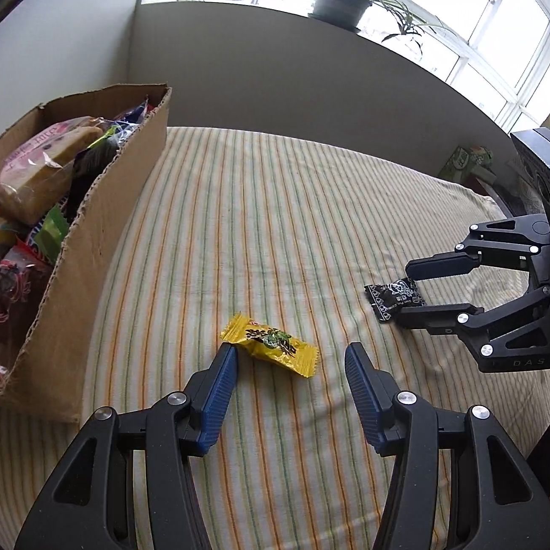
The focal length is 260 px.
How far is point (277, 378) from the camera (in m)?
0.12
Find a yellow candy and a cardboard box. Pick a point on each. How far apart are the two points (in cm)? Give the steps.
Yellow candy: at (265, 342), depth ≈ 11.6 cm
Cardboard box: at (95, 232), depth ≈ 9.4 cm
Offset across the image ≈ 9.4 cm
Depth offset = 11.6 - 9.4 = 2.2 cm
Distance = √(offset across the image² + depth offset²) = √(9.4² + 2.2²) = 9.7 cm
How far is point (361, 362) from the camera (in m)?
0.10
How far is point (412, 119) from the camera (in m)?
0.66
